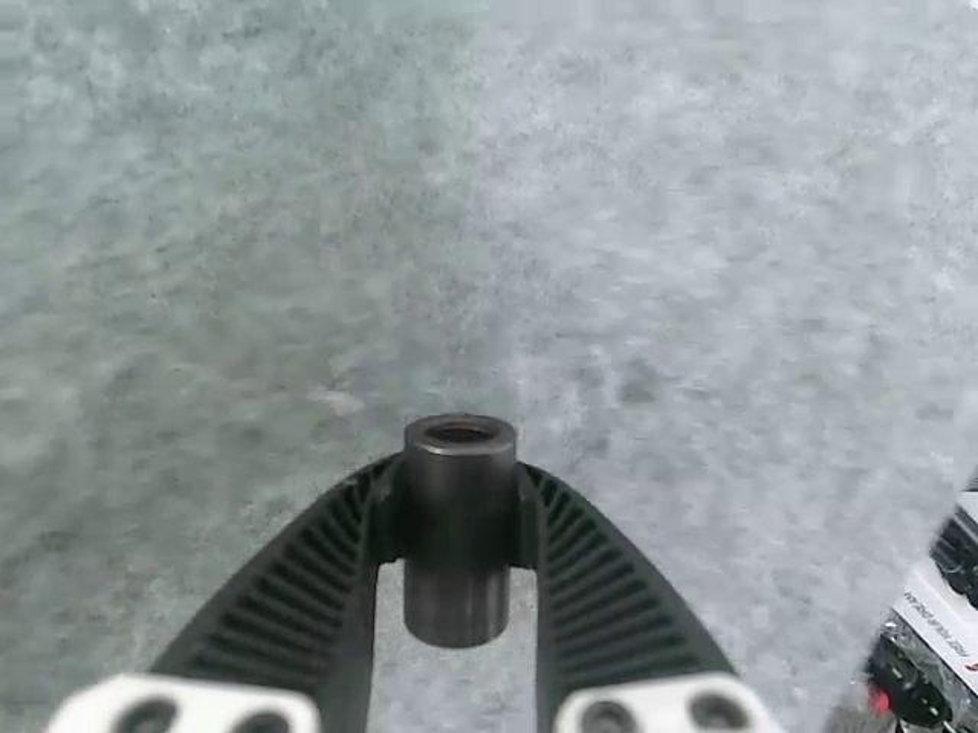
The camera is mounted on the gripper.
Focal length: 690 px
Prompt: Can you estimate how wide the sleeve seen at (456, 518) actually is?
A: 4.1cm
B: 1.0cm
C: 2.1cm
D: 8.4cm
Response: C

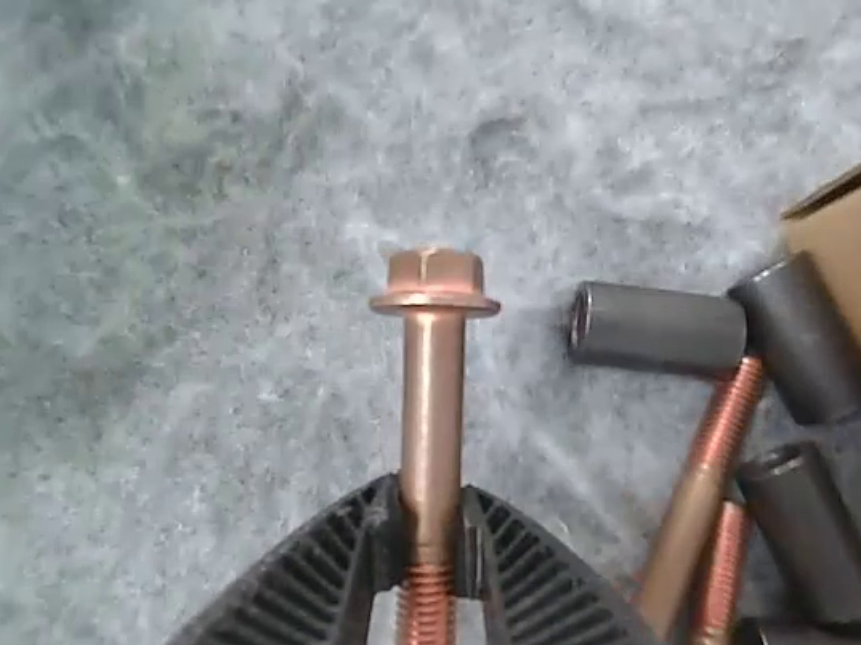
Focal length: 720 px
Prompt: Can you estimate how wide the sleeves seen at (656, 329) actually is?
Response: 1.9cm

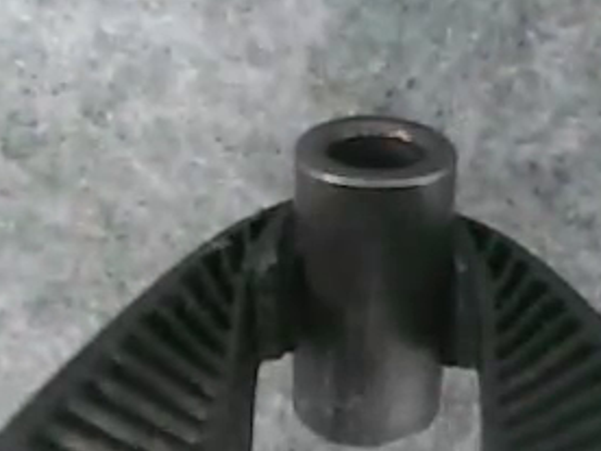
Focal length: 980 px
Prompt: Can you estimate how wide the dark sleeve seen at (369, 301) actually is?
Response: 1.9cm

